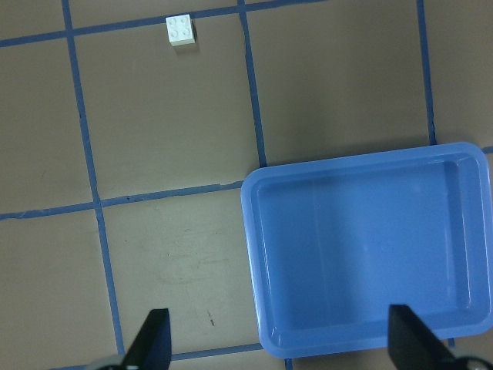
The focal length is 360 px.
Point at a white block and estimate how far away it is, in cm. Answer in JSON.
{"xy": [180, 31], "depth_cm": 47.3}
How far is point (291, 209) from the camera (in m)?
0.508
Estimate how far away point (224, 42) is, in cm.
49.4
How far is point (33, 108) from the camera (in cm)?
50.0
